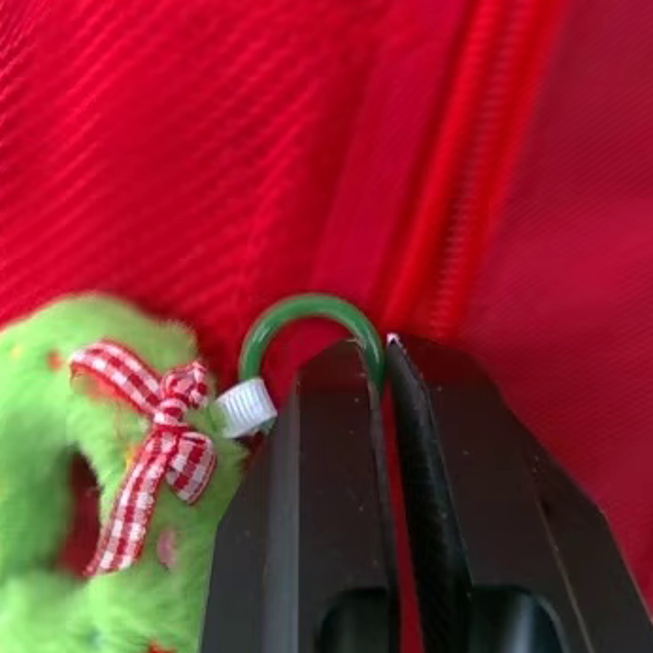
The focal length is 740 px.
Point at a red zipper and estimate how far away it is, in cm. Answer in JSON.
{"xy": [502, 61], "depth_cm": 9.3}
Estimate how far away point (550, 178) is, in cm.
9.4
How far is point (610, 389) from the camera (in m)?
0.09
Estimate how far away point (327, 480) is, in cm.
6.5
